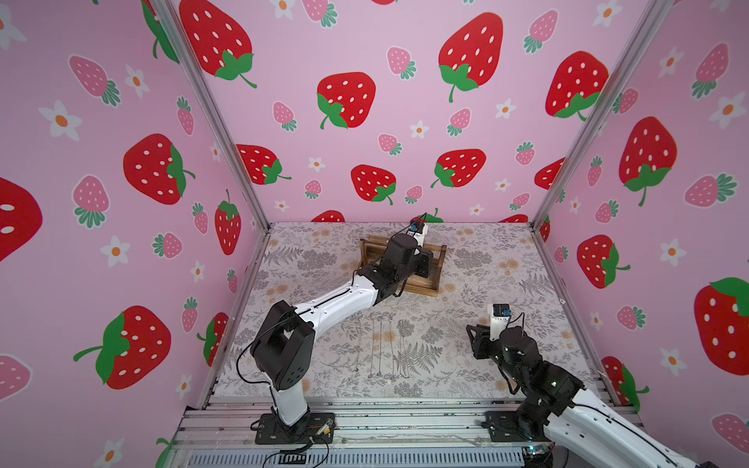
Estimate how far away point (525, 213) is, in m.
1.239
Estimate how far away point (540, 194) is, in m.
1.154
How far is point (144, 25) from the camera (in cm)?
66.1
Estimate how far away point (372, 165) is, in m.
1.064
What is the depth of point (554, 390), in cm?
55.8
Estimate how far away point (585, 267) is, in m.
0.970
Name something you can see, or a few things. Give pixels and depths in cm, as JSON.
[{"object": "aluminium base rail", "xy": [372, 432], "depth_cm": 75.4}]
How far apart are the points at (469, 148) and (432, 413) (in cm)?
86.5
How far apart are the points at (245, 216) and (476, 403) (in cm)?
104.1
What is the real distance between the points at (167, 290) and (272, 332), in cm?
43.5
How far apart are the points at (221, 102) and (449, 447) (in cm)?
117.8
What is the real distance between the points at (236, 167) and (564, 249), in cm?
125.1
